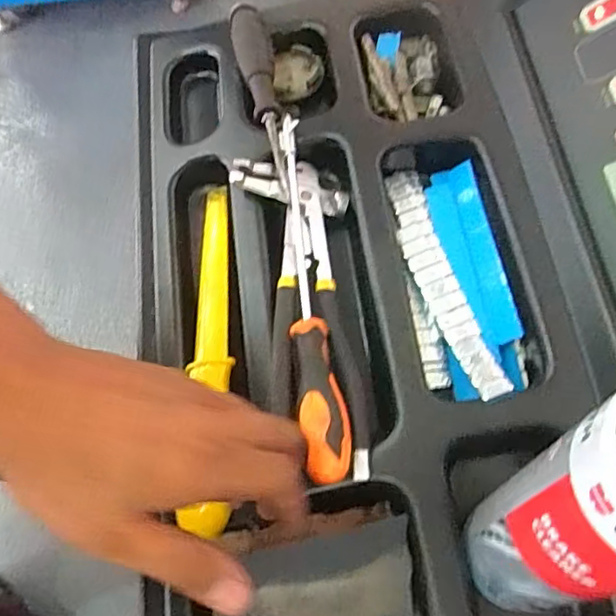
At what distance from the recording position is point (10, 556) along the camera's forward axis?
1.058 metres

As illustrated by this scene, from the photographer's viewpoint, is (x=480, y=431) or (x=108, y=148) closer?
(x=480, y=431)

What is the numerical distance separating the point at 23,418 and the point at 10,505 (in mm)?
1052

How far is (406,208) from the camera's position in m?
0.417

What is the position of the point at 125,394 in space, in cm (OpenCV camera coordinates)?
(-7.7, 3.7, 24.4)

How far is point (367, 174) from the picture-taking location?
0.419 meters

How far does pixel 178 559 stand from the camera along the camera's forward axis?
9.23 inches

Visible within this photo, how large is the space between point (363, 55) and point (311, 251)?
0.611ft

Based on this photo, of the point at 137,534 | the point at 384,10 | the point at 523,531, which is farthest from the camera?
the point at 384,10

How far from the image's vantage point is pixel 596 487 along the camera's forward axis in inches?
7.68

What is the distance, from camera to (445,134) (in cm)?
42.0

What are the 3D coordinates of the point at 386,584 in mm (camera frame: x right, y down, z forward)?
(44, 155, 324)

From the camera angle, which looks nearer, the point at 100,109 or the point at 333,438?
the point at 333,438

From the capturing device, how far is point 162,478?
0.231 metres

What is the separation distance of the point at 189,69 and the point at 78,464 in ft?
1.295

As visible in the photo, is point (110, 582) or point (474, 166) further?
point (110, 582)

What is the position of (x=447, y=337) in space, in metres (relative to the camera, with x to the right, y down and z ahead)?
(0.091, 0.019, 0.378)

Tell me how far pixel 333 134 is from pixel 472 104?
0.102 metres

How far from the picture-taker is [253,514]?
31.9 cm

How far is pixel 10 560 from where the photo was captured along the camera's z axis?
3.455ft

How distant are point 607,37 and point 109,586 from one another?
1.128m

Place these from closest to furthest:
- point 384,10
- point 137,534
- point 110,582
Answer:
point 137,534 < point 384,10 < point 110,582

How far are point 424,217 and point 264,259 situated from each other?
0.118 m
